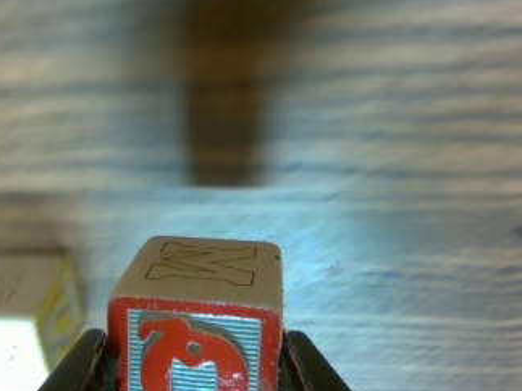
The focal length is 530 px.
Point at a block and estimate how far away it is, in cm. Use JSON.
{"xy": [196, 293], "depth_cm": 8.8}
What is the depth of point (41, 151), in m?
0.141
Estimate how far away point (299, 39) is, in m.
0.119
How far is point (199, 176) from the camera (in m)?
0.139
